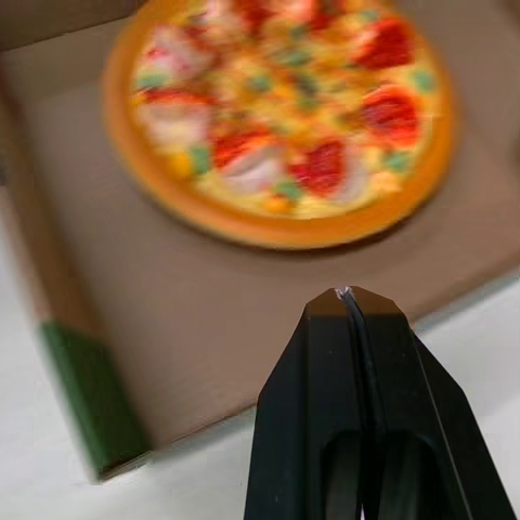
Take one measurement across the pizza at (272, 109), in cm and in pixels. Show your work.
Actual span ≈ 14.4 cm
Endpoints: (130, 109), (441, 109)
Span in pixels = 441 - 130 = 311 px
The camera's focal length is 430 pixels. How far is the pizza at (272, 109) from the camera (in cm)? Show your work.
Depth = focal length * actual span / span in pixels = 430 * 14.4 / 311 = 19.9 cm
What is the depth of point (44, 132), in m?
0.201
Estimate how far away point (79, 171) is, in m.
0.196
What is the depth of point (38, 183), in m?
0.185
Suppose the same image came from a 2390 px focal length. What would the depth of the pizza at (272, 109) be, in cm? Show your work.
Depth = focal length * actual span / span in pixels = 2390 * 14.4 / 311 = 110.7 cm
